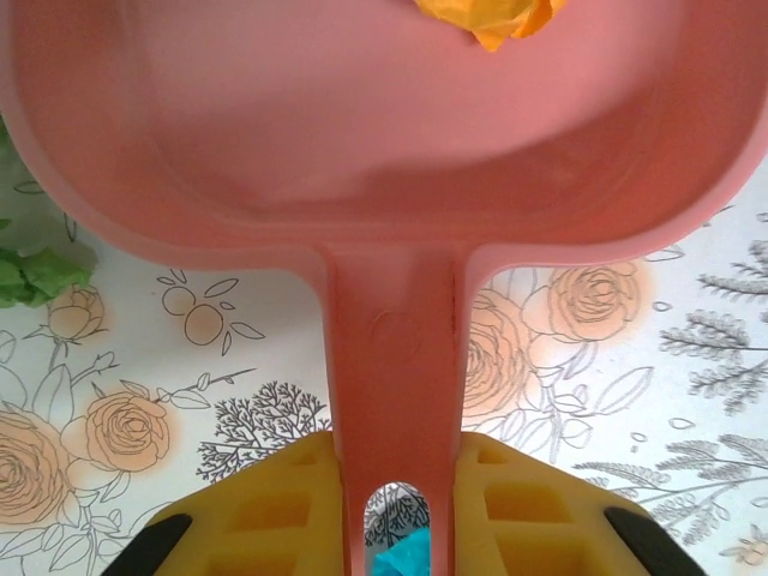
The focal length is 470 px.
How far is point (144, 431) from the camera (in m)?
0.144
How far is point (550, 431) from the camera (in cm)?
14.1
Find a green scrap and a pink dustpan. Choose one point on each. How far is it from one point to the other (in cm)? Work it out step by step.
Green scrap: at (36, 274), depth ≈ 12.0 cm
Pink dustpan: at (360, 156), depth ≈ 11.3 cm
Gap in the image plane ≈ 8.9 cm
Depth gap = 12.0 - 11.3 = 0.7 cm
Distance = √(gap in the image plane² + depth gap²) = √(8.9² + 0.7²) = 8.9 cm
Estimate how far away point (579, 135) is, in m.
0.109
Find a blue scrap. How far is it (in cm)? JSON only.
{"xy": [402, 558], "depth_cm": 13.4}
